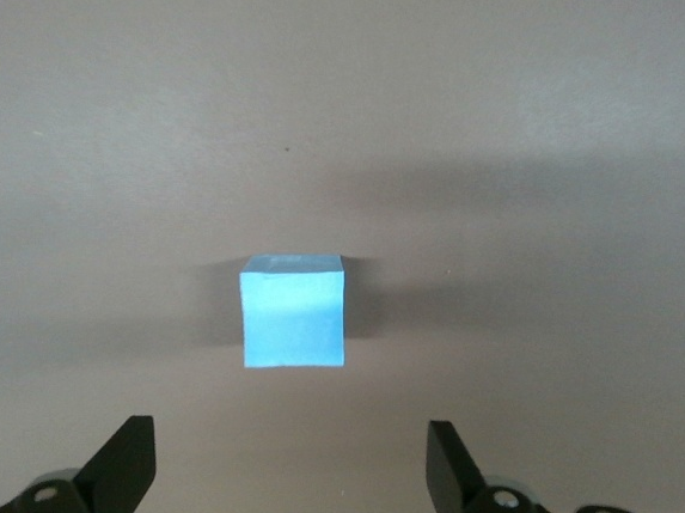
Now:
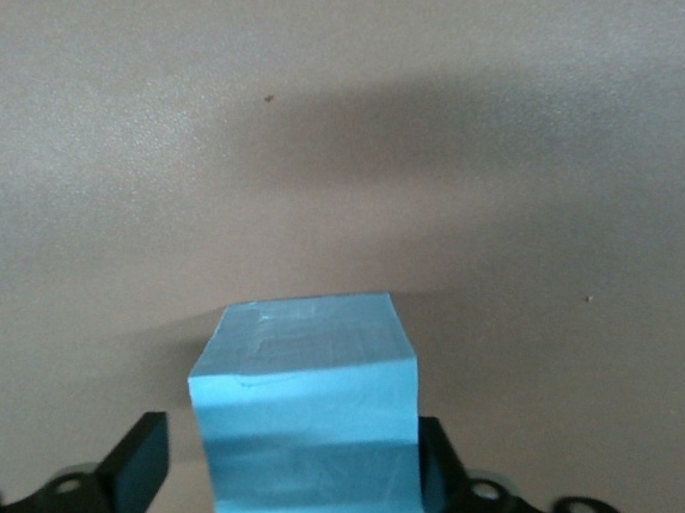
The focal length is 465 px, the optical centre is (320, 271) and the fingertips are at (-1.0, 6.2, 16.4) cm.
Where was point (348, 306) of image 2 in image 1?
[317, 258]
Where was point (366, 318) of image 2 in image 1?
[326, 262]
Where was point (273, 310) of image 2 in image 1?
[277, 257]
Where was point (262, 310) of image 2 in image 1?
[272, 257]
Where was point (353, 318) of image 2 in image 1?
[319, 262]
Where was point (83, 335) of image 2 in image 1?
[165, 265]
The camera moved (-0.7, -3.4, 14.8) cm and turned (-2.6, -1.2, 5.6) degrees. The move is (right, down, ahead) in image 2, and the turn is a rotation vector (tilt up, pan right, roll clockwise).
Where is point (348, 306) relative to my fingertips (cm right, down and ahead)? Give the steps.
Match in image 1: (317, 258)
Lens distortion: small
Corrected for the turn = (317, 258) rotated by (2.6, 1.2, -5.6) degrees = (324, 237)
Parallax in y = 237 - 306 = -69 px
Pixels from centre = 237 - 271 = -34 px
Depth = (focal length * move down - pixels from centre * move ahead) / parallax = (465 * (-3.4) - (-34) * 14.8) / (-69) = (-1581 - (-503.2)) / (-69) = -1077.8 / (-69) = 15.6 cm
Right of the camera = (x - centre x) * depth / focal length = (348 - 320) * 15.6 / 465 = 0.9 cm
Down from the camera = (y - centre y) * depth / focal length = (306 - 271) * 15.6 / 465 = 1.2 cm
From the fingertips = (right, down, depth) - fingertips = (0.9, 1.2, 15.6) - (-1.0, 6.2, 16.4) = (1.9, -5.0, -0.8) cm
Between the fingers? no
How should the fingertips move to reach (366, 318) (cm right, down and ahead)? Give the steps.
Match in image 1: (326, 262)
Lens distortion: small
Corrected for the turn = (326, 262) rotated by (2.6, 1.2, -5.6) degrees = (334, 240)
Parallax in y = 240 - 318 = -78 px
Pixels from centre = 240 - 271 = -31 px
Depth = (focal length * move down - pixels from centre * move ahead) / parallax = (465 * (-3.4) - (-31) * 14.8) / (-78) = (-1581 - (-458.8)) / (-78) = -1122.2 / (-78) = 14.4 cm
Right of the camera = (x - centre x) * depth / focal length = (366 - 320) * 14.4 / 465 = 1.4 cm
Down from the camera = (y - centre y) * depth / focal length = (318 - 271) * 14.4 / 465 = 1.5 cm
From the fingertips = (right, down, depth) - fingertips = (1.4, 1.5, 14.4) - (-1.0, 6.2, 16.4) = (2.4, -4.7, -2.0) cm
Between the fingers? no
